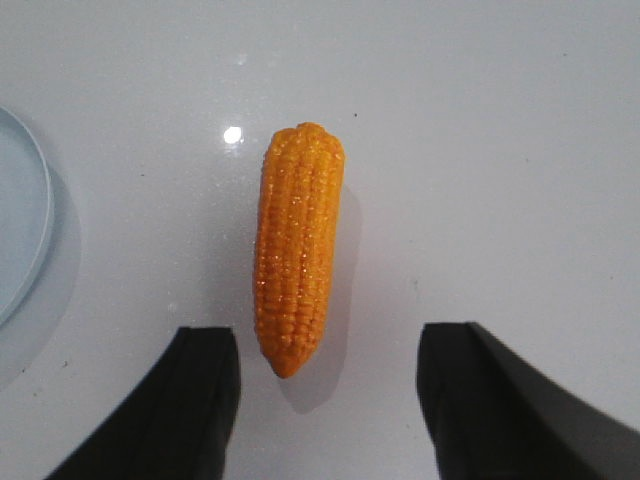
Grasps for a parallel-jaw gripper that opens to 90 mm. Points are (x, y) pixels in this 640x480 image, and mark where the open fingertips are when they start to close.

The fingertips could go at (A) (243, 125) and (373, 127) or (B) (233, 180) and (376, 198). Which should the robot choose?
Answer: B

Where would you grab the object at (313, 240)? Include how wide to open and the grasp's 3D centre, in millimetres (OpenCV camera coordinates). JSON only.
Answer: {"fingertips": [[242, 243], [354, 255]], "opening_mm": 64, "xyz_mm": [-11, 12, 277]}

